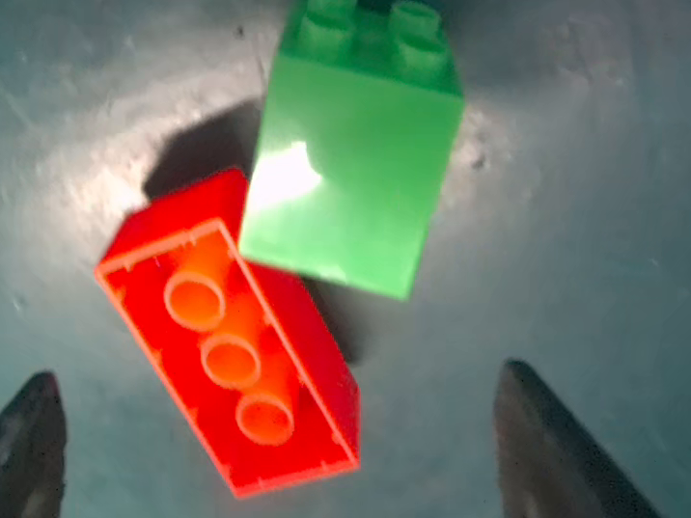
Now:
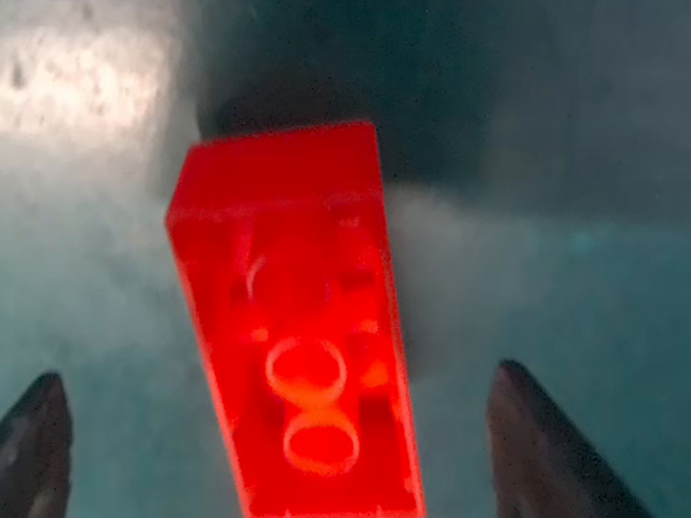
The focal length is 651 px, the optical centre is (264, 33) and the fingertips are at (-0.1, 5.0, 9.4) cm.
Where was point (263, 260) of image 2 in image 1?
[174, 284]
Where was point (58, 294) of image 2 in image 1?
[82, 347]
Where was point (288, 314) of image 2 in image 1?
[204, 321]
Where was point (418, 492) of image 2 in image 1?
[345, 444]
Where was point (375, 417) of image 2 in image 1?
[295, 389]
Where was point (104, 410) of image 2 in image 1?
[143, 432]
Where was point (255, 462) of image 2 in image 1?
[223, 443]
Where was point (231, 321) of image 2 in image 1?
[169, 335]
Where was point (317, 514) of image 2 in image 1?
[281, 476]
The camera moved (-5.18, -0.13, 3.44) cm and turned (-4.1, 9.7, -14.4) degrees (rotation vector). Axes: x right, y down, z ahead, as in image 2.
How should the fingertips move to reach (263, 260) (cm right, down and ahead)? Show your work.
Same point in image 1: (174, 284)
Lens distortion: small
With the camera's turn undone = (174, 284) rotated by (4.1, -9.7, 14.4) degrees = (6, 198)
Disparity in x = 6 - 263 = -257 px
Pixels from centre = 6 - 264 = -258 px
Depth = (focal length * move right - pixels from centre * move ahead) / disparity = (651 * (-5.18) - (-258) * 3.44) / (-257) = (-3372.18 - (-887.52)) / (-257) = -2484.66 / (-257) = 9.7 cm
Right of the camera ≈ 0.0 cm
Down from the camera ≈ 3.2 cm
From the fingertips = (right, down, depth) - fingertips = (0.0, 3.2, 9.7) - (-0.1, 5.0, 9.4) = (0.1, -1.8, 0.3) cm
If I closed now, would that point be between the fingertips? maybe
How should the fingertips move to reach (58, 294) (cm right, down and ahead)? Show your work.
Same point in image 1: (82, 347)
Lens distortion: small
With the camera's turn undone = (82, 347) rotated by (4.1, -9.7, 14.4) degrees = (-107, 242)
Disparity in x = -107 - 58 = -165 px
Pixels from centre = -107 - 264 = -371 px
Depth = (focal length * move right - pixels from centre * move ahead) / disparity = (651 * (-5.18) - (-371) * 3.44) / (-165) = (-3372.18 - (-1276.24)) / (-165) = -2095.94 / (-165) = 12.7 cm
Right of the camera ≈ -4.0 cm
Down from the camera ≈ 4.8 cm
From the fingertips = (right, down, depth) - fingertips = (-4.0, 4.8, 12.7) - (-0.1, 5.0, 9.4) = (-3.9, -0.2, 3.3) cm
If I closed now, would that point be between the fingertips? no
